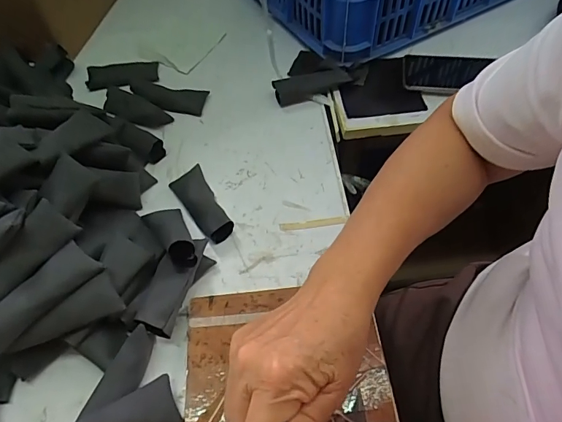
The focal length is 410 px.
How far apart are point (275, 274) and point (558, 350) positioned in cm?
25.3

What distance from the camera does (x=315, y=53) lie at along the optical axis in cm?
60.8

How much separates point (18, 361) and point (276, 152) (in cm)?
35.0

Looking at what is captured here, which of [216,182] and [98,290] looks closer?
[98,290]

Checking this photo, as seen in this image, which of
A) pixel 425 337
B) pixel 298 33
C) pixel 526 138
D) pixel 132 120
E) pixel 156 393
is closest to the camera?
pixel 526 138

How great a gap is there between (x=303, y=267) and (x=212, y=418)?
0.551ft

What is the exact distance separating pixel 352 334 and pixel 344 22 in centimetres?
44.0

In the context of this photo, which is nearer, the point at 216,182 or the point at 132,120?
the point at 216,182

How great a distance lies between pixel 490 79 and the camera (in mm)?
308

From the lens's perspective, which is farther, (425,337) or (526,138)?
(425,337)

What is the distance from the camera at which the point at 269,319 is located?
24.7 cm

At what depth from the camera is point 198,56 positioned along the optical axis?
0.696 metres

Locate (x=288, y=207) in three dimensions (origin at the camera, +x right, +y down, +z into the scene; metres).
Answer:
(0.009, -0.004, 0.483)

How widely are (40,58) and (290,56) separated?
39.5 centimetres

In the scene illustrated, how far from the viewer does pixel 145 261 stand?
16.03 inches

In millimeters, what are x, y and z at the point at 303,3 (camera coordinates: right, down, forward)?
(32, -296, 587)

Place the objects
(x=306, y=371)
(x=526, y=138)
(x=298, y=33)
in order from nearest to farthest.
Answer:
(x=306, y=371) < (x=526, y=138) < (x=298, y=33)

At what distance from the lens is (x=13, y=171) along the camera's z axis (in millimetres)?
371

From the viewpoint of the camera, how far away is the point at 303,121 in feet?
1.830

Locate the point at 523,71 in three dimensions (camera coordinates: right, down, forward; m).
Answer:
(0.163, -0.094, 0.277)

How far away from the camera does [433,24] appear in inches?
24.53

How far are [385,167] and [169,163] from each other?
0.302 metres

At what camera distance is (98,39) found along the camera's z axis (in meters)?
0.658
